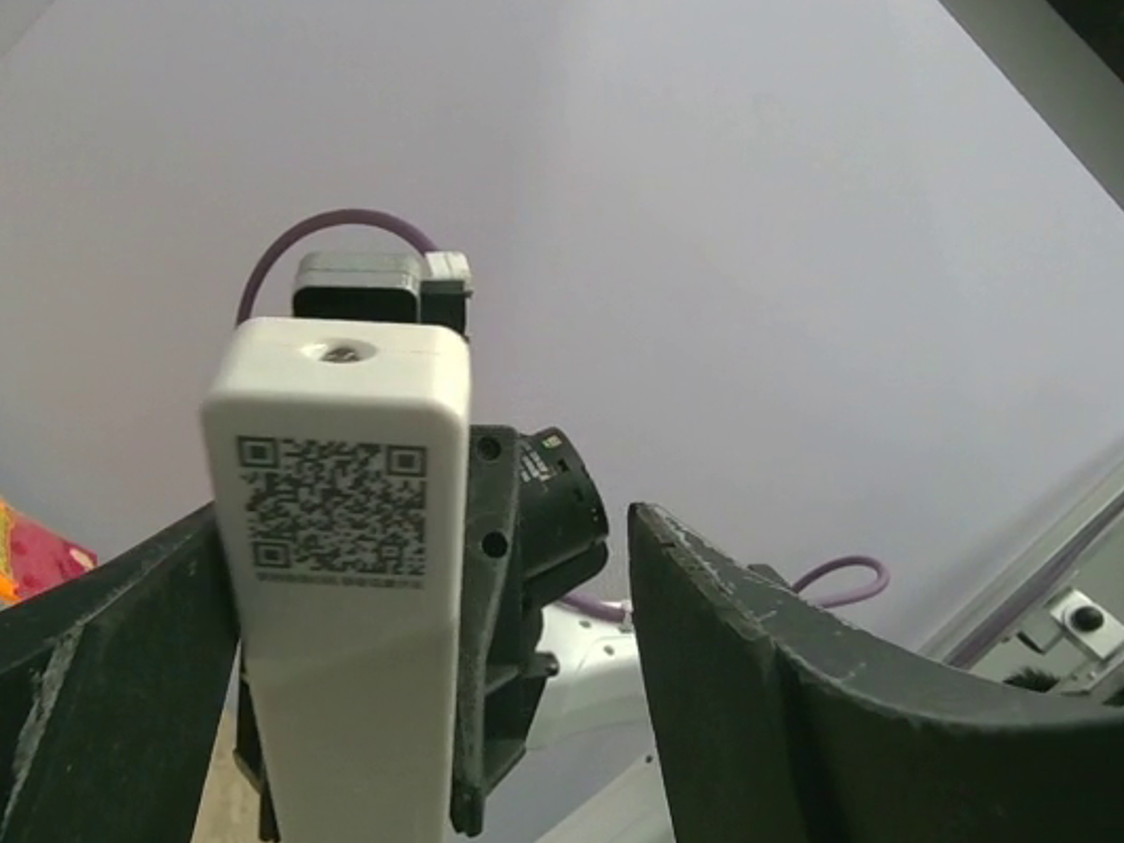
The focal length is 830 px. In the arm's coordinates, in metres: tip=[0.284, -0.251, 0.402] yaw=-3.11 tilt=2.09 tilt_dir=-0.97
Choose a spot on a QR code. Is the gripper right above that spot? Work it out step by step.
QR code: at (334, 508)
Going straight down, the gripper lands at: (253, 710)
Offset right in the picture: about -0.017 m, ignoring height (the point only appears right of the landing spot because of the viewpoint)
Offset up in the picture: about -0.030 m, ignoring height (the point only appears above the landing spot because of the viewpoint)
Picture right, in the arm's axes = (cos(yaw), sin(yaw)) = (cos(-3.11), sin(-3.11)) = (-1.000, -0.032)
Picture up, in the arm's axes = (-sin(yaw), cos(yaw)) = (0.032, -1.000)
Move = offset right * picture right + offset up * picture up = -0.017 * (-1.000, -0.032) + (-0.030) * (0.032, -1.000) = (0.016, 0.031) m
New position = tip + move = (0.284, -0.251) + (0.016, 0.031) = (0.300, -0.220) m
Length of the move = sqrt(0.016^2 + 0.031^2) = 0.035 m
Lined up (within 0.02 m)? 0.035 >= 0.02, so no
